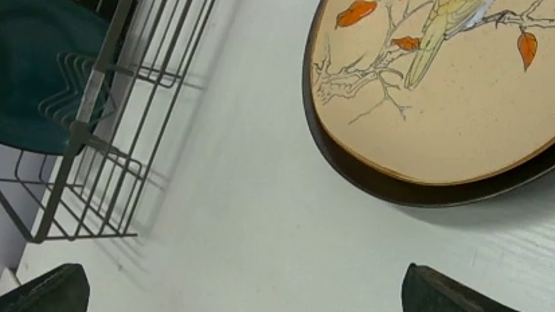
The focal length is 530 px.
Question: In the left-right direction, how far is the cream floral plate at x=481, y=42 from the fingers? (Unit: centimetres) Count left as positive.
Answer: -13.2

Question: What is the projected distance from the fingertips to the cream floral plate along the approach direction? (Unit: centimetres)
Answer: 17.6

